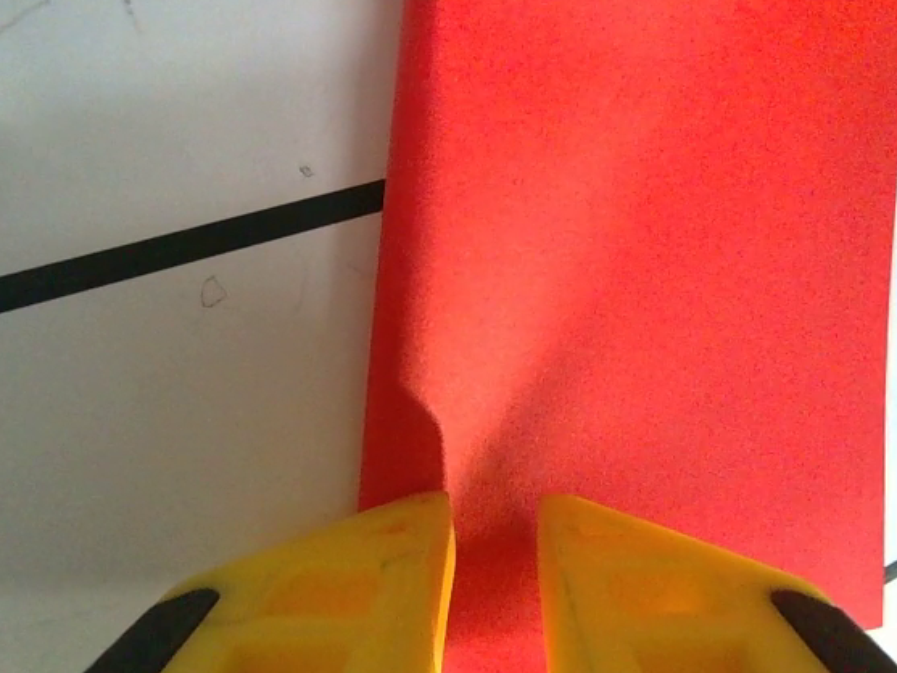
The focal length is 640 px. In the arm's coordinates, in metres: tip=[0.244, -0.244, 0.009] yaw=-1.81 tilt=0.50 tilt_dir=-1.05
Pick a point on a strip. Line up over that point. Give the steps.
Strip: pixel (62, 279)
Going straight down, the gripper lands at: (489, 523)
Gap right in the image ~ -0.052 m
Gap up in the image ~ 0.038 m
Image right, in the arm's axes = (cos(yaw), sin(yaw)) = (cos(-1.81), sin(-1.81)) = (-0.237, -0.972)
Image up, in the arm's axes = (-sin(yaw), cos(yaw)) = (0.972, -0.237)
Move = gap right * image right + gap up * image up = -0.052 * (-0.237, -0.972) + 0.038 * (0.972, -0.237) = (0.049, 0.042) m
New position = tip + move = (0.244, -0.244) + (0.049, 0.042) = (0.293, -0.202) m
Length of the move = sqrt(0.049**2 + 0.042**2) = 0.065 m
Lined up already (within 0.02 m)? 0.065 >= 0.02, so no
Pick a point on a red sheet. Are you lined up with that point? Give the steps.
Red sheet: pixel (635, 260)
Going straight down, the gripper lands at: (489, 523)
Gap right in the image ~ 0.024 m
Gap up in the image ~ 0.038 m
Image right, in the arm's axes = (cos(yaw), sin(yaw)) = (cos(-1.81), sin(-1.81)) = (-0.237, -0.972)
Image up, in the arm's axes = (-sin(yaw), cos(yaw)) = (0.972, -0.237)
Move = gap right * image right + gap up * image up = 0.024 * (-0.237, -0.972) + 0.038 * (0.972, -0.237) = (0.031, -0.032) m
New position = tip + move = (0.244, -0.244) + (0.031, -0.032) = (0.275, -0.276) m
Length of the move = sqrt(0.031**2 + (-0.032)**2) = 0.045 m
Lined up (within 0.02 m)? 0.045 >= 0.02, so no
